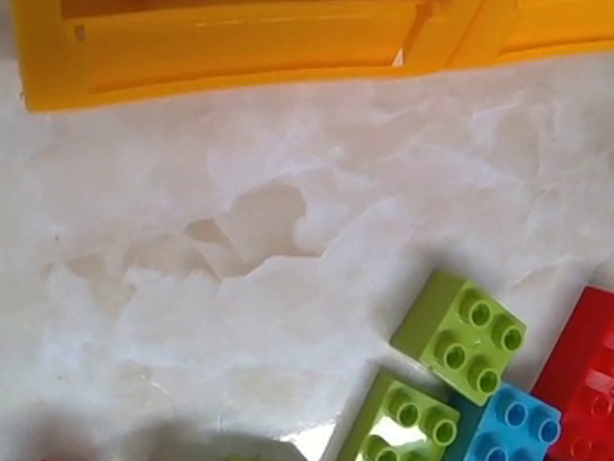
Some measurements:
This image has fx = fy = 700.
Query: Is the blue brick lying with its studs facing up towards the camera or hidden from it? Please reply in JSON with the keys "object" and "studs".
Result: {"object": "blue brick", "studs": "facing the camera"}
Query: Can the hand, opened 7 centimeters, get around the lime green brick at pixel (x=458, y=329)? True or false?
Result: true
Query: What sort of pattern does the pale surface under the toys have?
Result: A marble-like, veined pattern
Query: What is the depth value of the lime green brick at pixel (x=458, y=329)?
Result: around 22.7 centimeters
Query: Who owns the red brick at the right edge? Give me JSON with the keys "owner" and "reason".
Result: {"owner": null, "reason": "The photo can't show who owns it"}
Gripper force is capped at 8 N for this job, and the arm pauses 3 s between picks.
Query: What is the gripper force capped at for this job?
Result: 8 N
